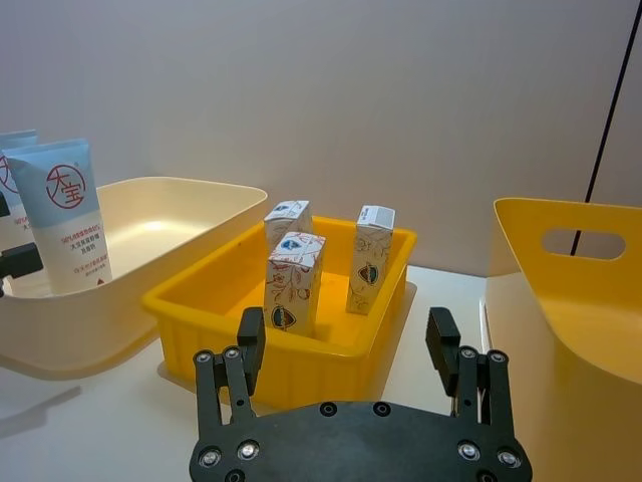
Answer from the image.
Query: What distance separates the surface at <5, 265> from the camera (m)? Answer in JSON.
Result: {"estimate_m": 0.241}
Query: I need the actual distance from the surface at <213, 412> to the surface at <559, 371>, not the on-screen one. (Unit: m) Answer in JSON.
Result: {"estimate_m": 0.160}
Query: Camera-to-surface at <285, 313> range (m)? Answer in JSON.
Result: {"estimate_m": 0.305}
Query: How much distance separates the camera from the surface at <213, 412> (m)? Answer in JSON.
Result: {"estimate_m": 0.131}
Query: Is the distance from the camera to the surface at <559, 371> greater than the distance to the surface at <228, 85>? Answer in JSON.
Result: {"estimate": false}
